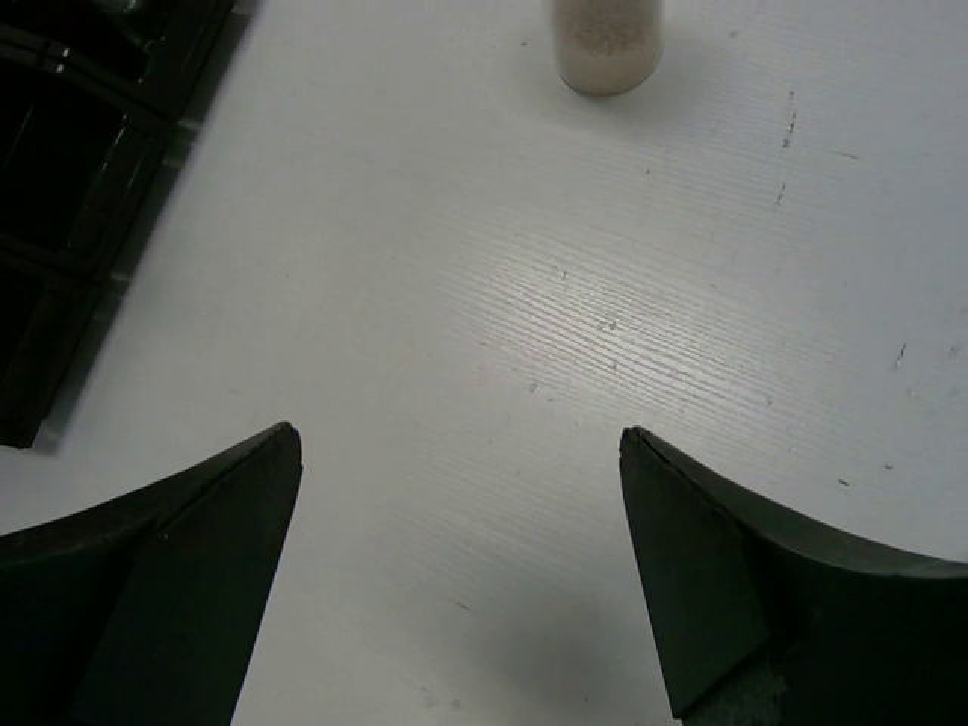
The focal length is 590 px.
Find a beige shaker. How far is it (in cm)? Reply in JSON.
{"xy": [605, 38], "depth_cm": 30.4}
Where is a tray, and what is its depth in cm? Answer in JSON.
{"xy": [76, 152], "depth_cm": 44.9}
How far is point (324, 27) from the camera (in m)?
0.409
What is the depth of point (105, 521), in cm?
8.5
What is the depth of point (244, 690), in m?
0.359
